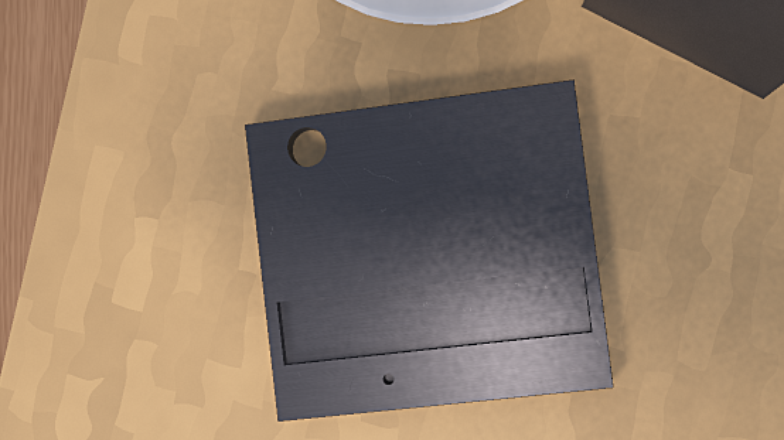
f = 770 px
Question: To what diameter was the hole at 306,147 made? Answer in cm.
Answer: 2 centimeters

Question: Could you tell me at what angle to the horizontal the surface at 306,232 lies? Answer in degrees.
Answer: 0 degrees

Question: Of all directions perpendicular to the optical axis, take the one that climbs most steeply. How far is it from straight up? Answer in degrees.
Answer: 83 degrees

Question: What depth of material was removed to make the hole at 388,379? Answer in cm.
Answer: 1 centimeter

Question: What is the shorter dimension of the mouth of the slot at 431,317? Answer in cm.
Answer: 3 centimeters

